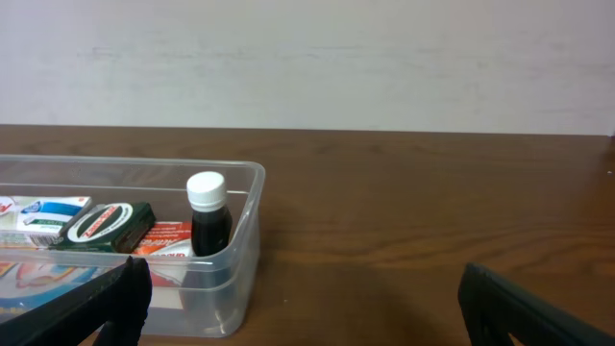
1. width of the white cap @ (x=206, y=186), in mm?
The white cap @ (x=206, y=186) is roughly 28 mm across.
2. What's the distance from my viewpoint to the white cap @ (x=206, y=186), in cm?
Seen from the camera, the white cap @ (x=206, y=186) lies at a depth of 23.7 cm.
